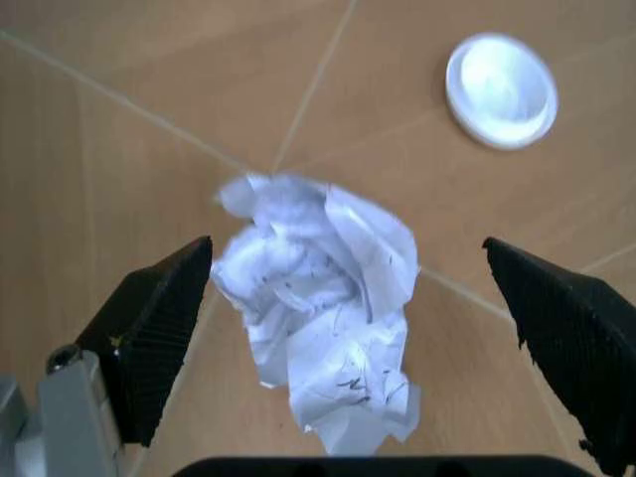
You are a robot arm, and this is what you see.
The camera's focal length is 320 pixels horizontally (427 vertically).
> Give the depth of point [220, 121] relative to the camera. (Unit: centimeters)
about 31.5 centimeters
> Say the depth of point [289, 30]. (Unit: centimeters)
about 34.9 centimeters
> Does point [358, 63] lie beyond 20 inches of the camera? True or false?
false
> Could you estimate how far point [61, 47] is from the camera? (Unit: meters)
about 0.350 meters
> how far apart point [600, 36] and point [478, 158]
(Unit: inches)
about 7.4 inches
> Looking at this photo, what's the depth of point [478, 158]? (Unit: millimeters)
about 297 millimeters
